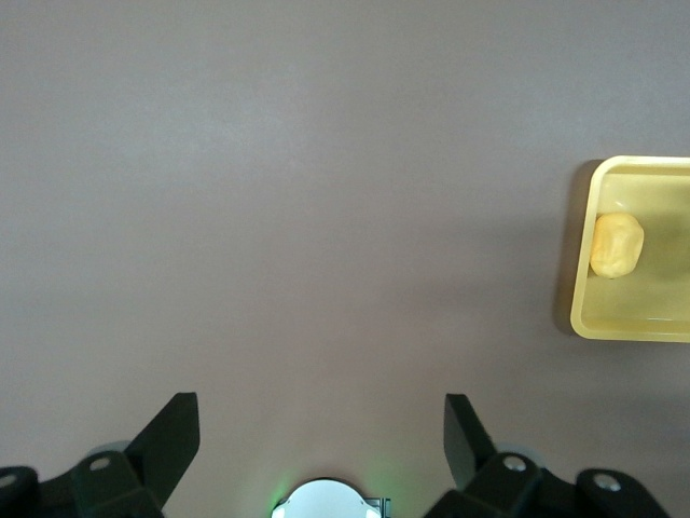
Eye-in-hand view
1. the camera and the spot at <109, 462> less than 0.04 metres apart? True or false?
False
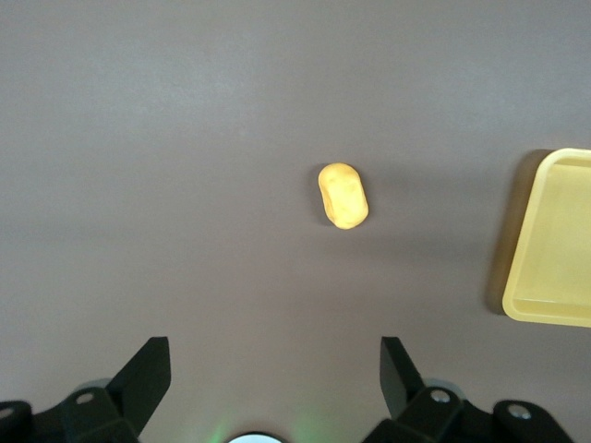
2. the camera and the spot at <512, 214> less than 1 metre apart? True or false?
True
